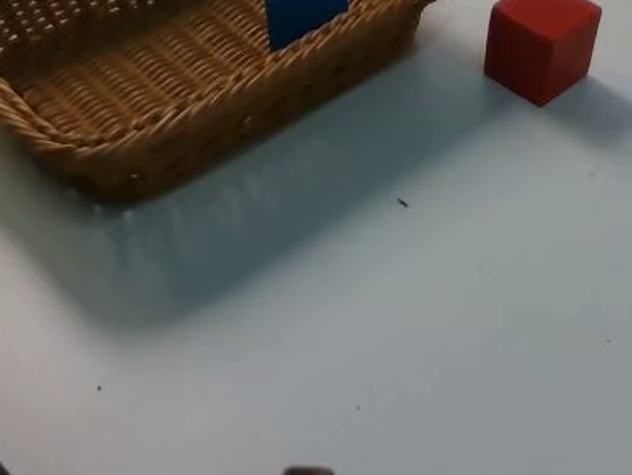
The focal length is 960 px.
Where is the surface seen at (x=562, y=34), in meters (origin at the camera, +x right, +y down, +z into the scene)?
(0.147, -0.121, 0.576)

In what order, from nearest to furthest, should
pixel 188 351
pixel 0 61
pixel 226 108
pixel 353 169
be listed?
1. pixel 188 351
2. pixel 226 108
3. pixel 353 169
4. pixel 0 61

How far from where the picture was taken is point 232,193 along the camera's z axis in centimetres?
55.8

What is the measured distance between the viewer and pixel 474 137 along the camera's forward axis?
588 mm

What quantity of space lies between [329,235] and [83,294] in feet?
0.437

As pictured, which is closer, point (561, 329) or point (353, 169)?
point (561, 329)

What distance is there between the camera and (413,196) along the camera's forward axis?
554mm

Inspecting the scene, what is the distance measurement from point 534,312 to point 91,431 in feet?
0.740

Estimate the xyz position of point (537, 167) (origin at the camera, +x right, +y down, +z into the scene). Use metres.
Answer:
(0.131, -0.042, 0.569)

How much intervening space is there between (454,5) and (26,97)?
295 mm

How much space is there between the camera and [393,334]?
485 millimetres

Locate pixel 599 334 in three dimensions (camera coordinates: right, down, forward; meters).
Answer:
(0.143, 0.049, 0.482)

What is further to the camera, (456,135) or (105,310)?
(456,135)

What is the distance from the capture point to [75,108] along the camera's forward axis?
60.1 cm

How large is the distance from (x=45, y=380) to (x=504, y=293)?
0.765 ft

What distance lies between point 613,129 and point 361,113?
15.6 cm

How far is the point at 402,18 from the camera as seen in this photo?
0.598 meters

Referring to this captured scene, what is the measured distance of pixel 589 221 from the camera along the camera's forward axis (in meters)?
0.536

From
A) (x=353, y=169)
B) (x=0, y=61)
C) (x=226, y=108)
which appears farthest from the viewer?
(x=0, y=61)

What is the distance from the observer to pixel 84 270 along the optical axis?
1.705 feet

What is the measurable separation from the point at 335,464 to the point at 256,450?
37 millimetres

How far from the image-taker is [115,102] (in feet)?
1.982
